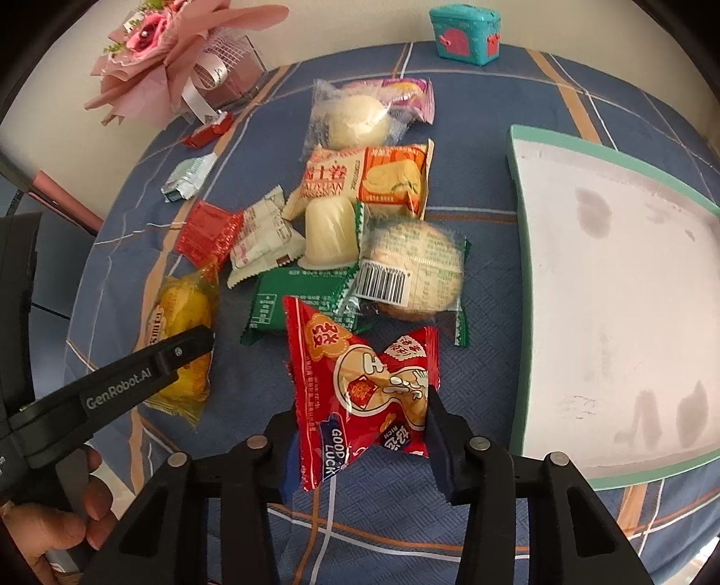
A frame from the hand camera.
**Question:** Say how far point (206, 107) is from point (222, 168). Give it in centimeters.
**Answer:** 14.5 centimeters

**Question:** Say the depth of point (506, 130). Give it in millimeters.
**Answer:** 178 millimeters

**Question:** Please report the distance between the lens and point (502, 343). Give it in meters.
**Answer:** 0.140 meters

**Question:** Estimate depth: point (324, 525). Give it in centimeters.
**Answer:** 13.2 centimeters

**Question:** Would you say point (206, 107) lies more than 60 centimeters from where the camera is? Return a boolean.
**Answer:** False

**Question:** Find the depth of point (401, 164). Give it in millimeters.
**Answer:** 151 millimeters

